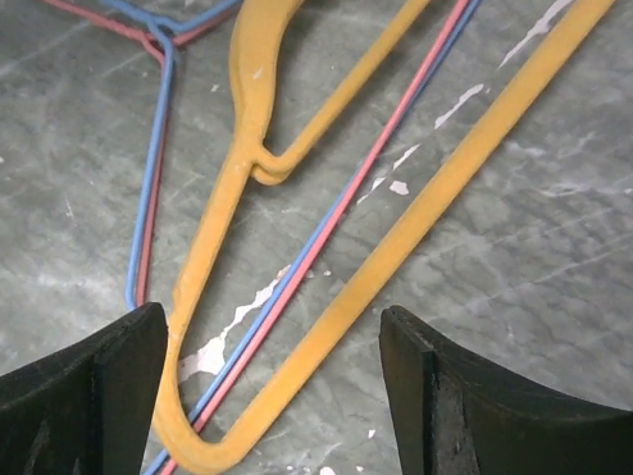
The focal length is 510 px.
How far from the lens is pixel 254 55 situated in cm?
23.2

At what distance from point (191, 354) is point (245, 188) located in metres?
0.09

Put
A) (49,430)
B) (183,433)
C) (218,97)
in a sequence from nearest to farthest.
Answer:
(49,430) → (183,433) → (218,97)

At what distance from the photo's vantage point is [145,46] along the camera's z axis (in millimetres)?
256

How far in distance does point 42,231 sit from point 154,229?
0.06 meters

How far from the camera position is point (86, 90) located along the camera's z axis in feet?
0.85

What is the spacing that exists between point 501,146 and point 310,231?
0.10 meters

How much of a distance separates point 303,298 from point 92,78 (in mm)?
159

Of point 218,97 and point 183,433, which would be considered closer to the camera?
point 183,433

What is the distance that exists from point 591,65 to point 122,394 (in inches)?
9.81

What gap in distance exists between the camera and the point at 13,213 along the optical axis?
0.26m

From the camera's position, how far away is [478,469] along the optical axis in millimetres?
85

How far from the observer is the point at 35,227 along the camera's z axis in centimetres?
25.6

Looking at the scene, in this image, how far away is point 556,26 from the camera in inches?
9.56

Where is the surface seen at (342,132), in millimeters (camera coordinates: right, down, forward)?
(13, -51, 250)

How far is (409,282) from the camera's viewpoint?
243 mm

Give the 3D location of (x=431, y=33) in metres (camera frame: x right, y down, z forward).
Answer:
(0.056, -0.099, 0.251)

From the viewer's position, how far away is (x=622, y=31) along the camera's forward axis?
0.809 feet

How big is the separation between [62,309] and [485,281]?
21.1 cm

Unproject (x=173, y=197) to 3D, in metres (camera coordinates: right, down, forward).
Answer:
(-0.072, -0.020, 0.252)

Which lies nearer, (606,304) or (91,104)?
(606,304)

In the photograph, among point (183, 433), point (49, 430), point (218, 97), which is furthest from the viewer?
point (218, 97)
